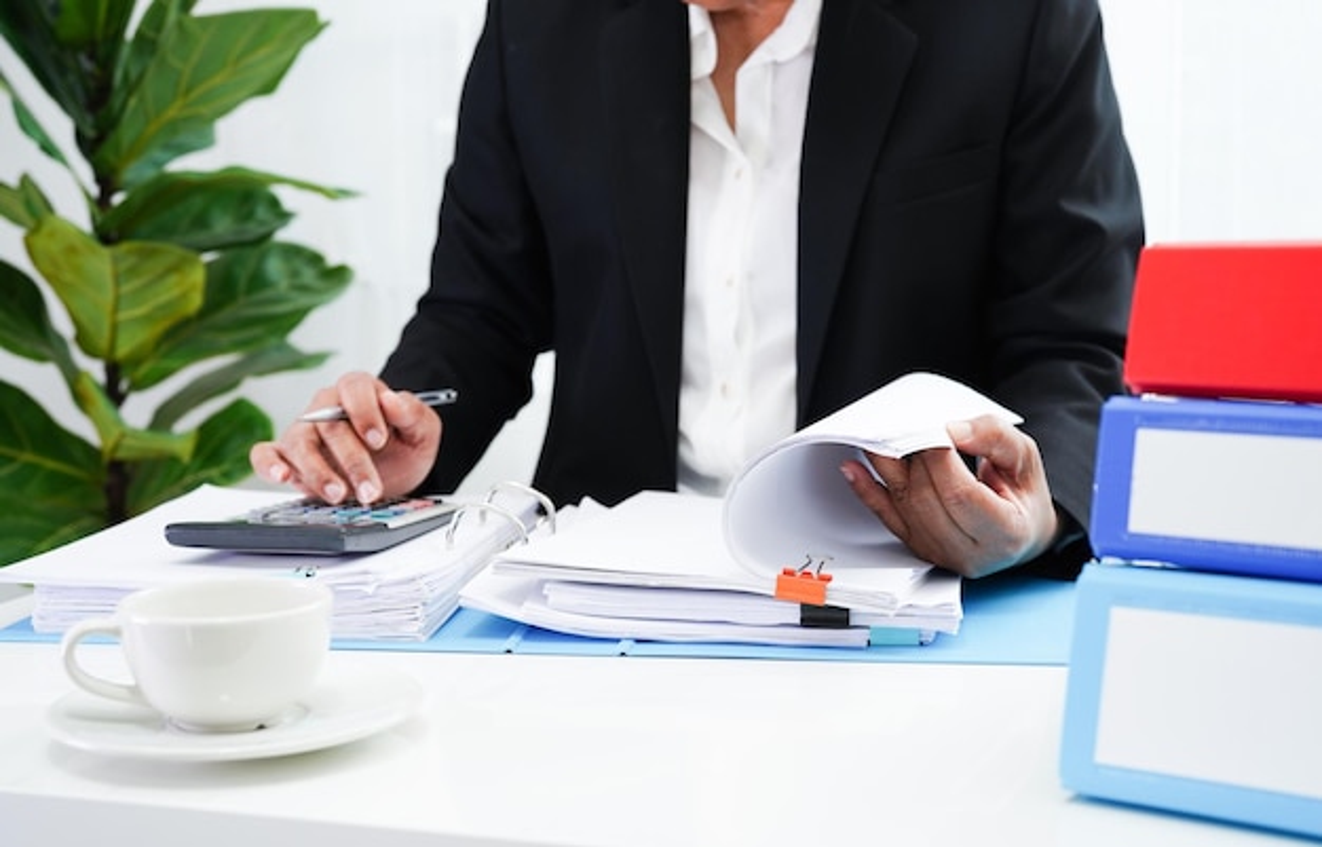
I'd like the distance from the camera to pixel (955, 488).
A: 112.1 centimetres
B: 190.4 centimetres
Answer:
A
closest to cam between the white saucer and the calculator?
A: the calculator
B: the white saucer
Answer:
B
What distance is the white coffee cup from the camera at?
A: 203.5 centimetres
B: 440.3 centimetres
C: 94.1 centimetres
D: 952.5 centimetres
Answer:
C
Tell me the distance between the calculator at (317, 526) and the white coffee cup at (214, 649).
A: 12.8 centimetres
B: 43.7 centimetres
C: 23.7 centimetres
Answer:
C
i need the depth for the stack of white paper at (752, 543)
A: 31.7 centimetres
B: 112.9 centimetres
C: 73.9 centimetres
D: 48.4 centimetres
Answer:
B
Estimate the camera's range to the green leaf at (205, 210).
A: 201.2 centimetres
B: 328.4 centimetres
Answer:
A
